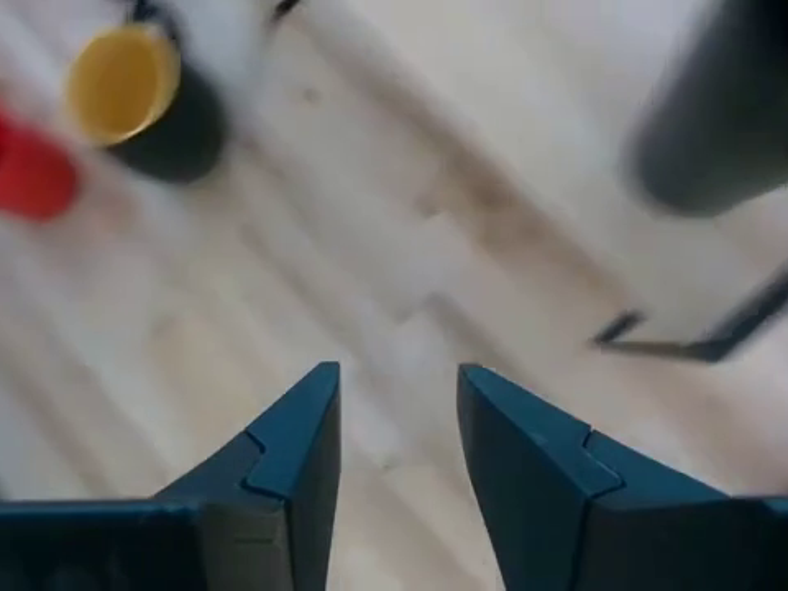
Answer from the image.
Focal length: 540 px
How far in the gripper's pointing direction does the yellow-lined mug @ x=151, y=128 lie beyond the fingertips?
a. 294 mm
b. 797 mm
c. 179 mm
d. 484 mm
a
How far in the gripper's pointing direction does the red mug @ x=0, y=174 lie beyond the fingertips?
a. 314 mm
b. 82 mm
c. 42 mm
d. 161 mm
a
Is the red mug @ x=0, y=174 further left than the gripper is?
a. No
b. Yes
b
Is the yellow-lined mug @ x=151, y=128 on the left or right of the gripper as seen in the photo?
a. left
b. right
a
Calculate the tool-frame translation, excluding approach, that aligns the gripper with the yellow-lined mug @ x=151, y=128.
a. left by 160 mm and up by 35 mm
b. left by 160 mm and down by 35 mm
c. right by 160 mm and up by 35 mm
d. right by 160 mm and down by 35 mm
a
